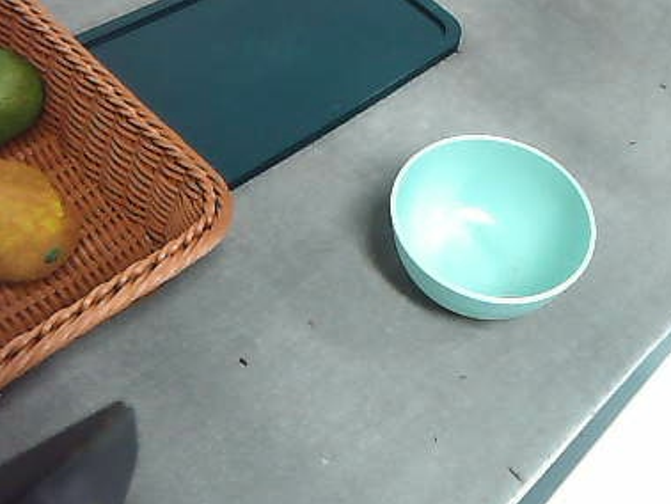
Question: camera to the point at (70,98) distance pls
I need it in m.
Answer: 0.490 m

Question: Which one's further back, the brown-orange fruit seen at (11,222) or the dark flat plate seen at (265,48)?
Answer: the dark flat plate

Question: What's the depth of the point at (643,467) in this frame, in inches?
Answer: 17.1 in

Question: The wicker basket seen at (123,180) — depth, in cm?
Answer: 47.8 cm

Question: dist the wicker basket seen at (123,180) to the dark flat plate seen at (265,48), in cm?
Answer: 16.5 cm

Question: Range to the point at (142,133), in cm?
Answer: 45.5 cm

